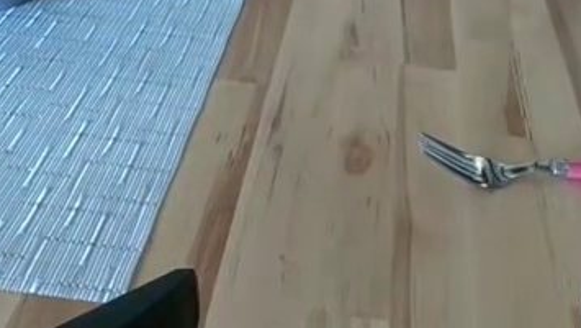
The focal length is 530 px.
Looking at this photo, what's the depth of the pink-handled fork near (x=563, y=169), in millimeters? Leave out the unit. 320
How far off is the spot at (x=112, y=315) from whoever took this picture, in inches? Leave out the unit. 3.3
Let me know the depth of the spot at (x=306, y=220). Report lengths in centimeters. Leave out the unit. 29.6
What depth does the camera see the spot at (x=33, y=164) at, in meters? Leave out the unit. 0.322
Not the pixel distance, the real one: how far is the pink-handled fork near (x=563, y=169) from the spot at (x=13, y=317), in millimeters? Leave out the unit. 316
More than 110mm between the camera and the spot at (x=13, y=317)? yes
